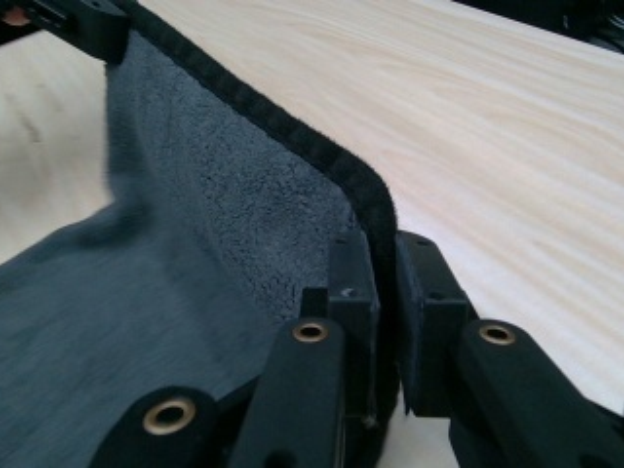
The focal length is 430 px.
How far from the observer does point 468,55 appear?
0.30 meters

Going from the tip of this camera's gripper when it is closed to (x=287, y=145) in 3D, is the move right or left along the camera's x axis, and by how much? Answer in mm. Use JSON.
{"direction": "left", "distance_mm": 22}

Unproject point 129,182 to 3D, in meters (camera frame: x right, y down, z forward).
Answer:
(-0.105, -0.030, 0.251)

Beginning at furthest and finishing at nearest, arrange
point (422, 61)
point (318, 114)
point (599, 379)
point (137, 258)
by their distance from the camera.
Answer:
point (422, 61), point (318, 114), point (137, 258), point (599, 379)

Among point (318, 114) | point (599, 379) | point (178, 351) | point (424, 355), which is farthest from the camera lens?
point (318, 114)

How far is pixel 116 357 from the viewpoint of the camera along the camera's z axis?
18.4 centimetres

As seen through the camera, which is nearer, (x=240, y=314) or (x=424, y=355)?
(x=424, y=355)

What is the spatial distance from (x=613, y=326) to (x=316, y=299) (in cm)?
14.4

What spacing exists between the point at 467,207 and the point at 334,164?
0.430 feet

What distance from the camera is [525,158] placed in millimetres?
229

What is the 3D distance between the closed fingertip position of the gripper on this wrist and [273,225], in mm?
34

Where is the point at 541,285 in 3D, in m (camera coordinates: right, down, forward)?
(0.100, 0.023, 0.179)

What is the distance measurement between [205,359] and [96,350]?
0.165 feet

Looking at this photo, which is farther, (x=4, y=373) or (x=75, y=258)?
(x=75, y=258)

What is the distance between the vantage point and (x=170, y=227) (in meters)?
0.22

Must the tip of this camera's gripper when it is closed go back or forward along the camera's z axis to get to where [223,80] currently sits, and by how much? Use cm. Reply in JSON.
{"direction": "forward", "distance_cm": 3.4}

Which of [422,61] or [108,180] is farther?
[422,61]

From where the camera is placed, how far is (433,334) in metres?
0.07

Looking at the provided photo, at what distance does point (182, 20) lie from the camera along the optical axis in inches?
16.55

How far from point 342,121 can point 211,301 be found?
146 mm

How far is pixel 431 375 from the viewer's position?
0.07 m

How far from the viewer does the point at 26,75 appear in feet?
1.27

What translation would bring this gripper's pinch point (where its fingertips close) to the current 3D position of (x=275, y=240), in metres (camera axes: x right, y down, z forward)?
(-0.026, -0.004, 0.020)

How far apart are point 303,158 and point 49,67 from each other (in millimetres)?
389

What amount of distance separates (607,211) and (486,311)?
85mm

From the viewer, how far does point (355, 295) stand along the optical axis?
7.4 centimetres

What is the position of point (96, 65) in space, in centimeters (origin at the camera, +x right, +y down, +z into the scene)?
(-18.9, -14.8, 38.1)
